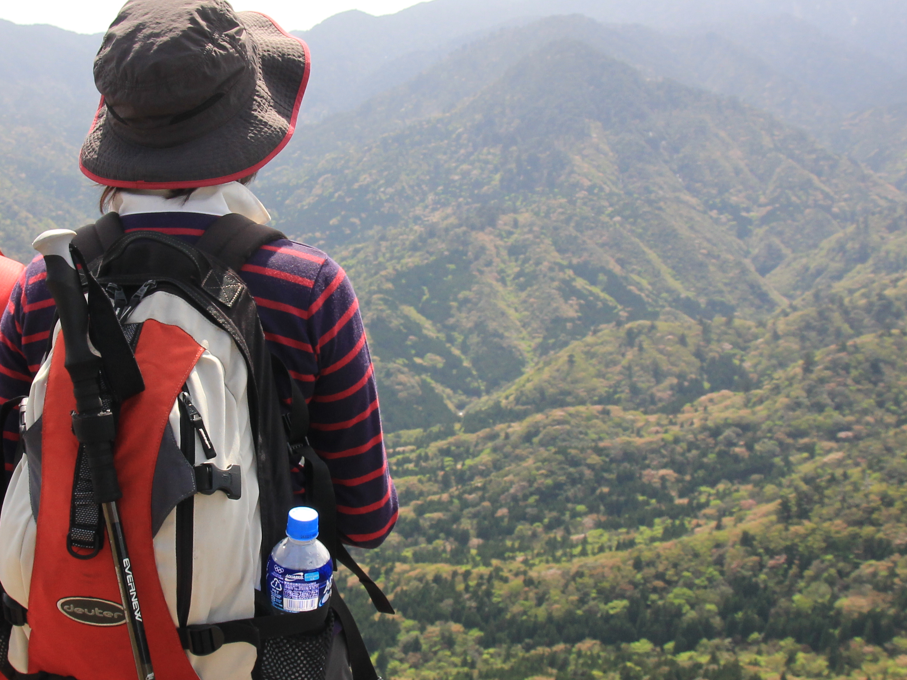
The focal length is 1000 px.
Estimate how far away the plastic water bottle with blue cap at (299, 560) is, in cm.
212.3
